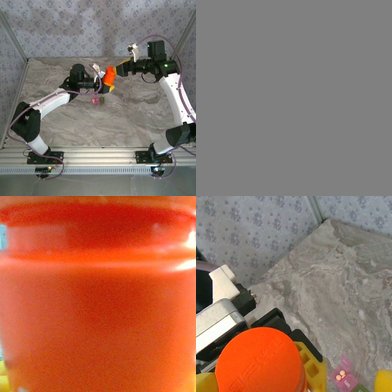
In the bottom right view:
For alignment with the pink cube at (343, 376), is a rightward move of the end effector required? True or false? true
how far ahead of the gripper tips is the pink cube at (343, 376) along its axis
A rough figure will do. 25 cm.
